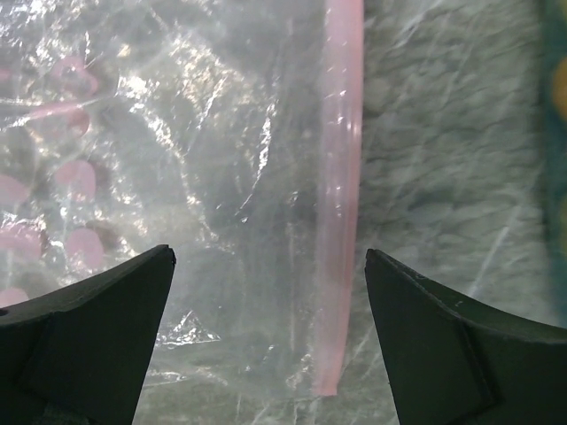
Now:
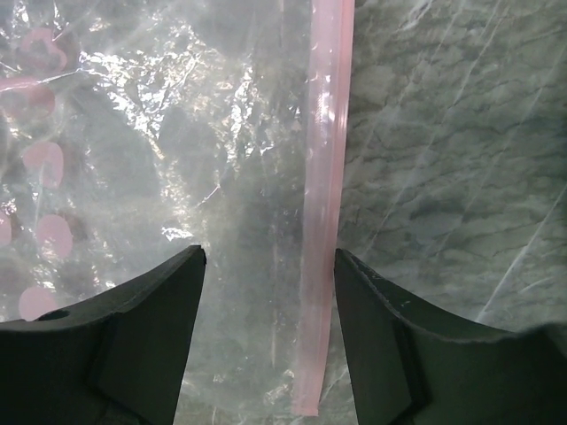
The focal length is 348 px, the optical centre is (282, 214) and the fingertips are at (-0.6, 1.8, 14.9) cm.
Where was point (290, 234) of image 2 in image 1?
[306, 230]
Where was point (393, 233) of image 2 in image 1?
[395, 223]
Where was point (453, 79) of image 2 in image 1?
[439, 88]
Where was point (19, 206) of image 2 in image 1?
[47, 222]
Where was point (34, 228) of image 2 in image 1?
[63, 242]
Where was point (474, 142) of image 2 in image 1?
[459, 141]
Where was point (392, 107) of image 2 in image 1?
[388, 114]
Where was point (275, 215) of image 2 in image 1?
[291, 214]
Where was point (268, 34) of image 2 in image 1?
[280, 54]
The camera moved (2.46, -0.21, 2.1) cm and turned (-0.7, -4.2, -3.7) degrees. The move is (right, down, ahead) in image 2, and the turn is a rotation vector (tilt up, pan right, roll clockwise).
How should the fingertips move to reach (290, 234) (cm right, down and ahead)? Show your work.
In image 1: (306, 230)
Lens distortion: small
Corrected for the turn = (306, 230) rotated by (0.7, 4.2, 3.7) degrees = (331, 228)
Shift in x = 331 - 290 = 41 px
Pixels from centre = 331 - 282 = 49 px
Depth = (focal length * move right - pixels from centre * move ahead) / shift = (348 * 2.46 - 49 * 2.1) / 41 = (856.08 - 102.9) / 41 = 753.18 / 41 = 18.4 cm
Right of the camera = (x - centre x) * depth / focal length = (290 - 282) * 18.4 / 348 = 0.4 cm
Down from the camera = (y - centre y) * depth / focal length = (234 - 214) * 18.4 / 348 = 1.1 cm
From the fingertips = (right, down, depth) - fingertips = (0.4, 1.1, 18.4) - (-0.6, 1.8, 14.9) = (1.0, -0.7, 3.5) cm
Would the fingertips close on that exact spot? no
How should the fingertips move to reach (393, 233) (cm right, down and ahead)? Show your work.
In image 1: (395, 223)
Lens distortion: small
Corrected for the turn = (395, 223) rotated by (0.7, 4.2, 3.7) degrees = (423, 227)
Shift in x = 423 - 393 = 30 px
Pixels from centre = 423 - 282 = 141 px
Depth = (focal length * move right - pixels from centre * move ahead) / shift = (348 * 2.46 - 141 * 2.1) / 30 = (856.08 - 296.1) / 30 = 559.98 / 30 = 18.7 cm
Right of the camera = (x - centre x) * depth / focal length = (393 - 282) * 18.7 / 348 = 6.0 cm
Down from the camera = (y - centre y) * depth / focal length = (233 - 214) * 18.7 / 348 = 1.0 cm
From the fingertips = (right, down, depth) - fingertips = (6.0, 1.0, 18.7) - (-0.6, 1.8, 14.9) = (6.6, -0.8, 3.8) cm
Would the fingertips close on that exact spot? no
